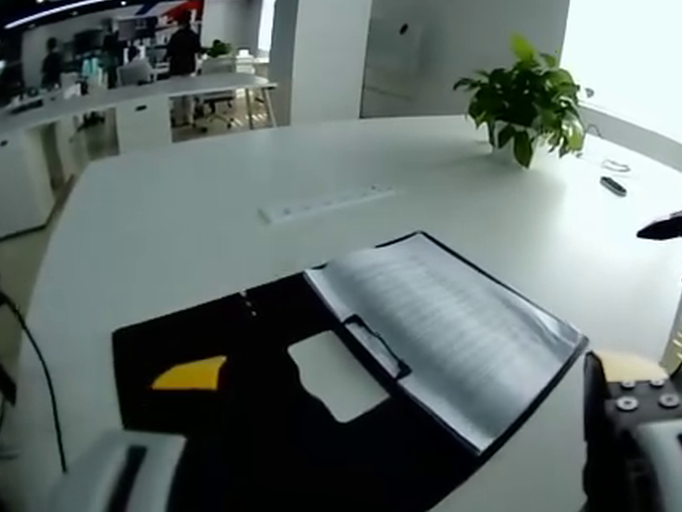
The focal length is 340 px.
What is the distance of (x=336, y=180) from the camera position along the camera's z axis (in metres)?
0.718

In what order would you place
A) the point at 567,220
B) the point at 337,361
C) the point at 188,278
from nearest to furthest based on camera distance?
the point at 337,361
the point at 188,278
the point at 567,220

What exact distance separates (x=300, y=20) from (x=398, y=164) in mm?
2280

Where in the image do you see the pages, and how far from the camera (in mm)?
[451, 328], 356 mm

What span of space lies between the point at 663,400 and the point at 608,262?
0.560 m

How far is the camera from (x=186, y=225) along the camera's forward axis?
547 millimetres

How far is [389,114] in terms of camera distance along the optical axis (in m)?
3.514

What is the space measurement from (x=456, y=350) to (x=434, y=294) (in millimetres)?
92

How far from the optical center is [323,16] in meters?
2.342

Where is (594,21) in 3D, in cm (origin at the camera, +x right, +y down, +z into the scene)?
(174.2, -164.0, 144.8)

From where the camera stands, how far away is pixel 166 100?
6.209 feet

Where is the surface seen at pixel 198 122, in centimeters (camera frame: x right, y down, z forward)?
(-195.8, -164.3, 394.4)

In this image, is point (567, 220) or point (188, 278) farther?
point (567, 220)

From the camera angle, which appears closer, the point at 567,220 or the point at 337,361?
the point at 337,361

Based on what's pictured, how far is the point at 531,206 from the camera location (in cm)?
64.2

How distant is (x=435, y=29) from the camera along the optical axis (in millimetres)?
2633

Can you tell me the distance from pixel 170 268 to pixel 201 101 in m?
4.047

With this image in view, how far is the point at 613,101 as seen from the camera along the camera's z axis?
1596 millimetres
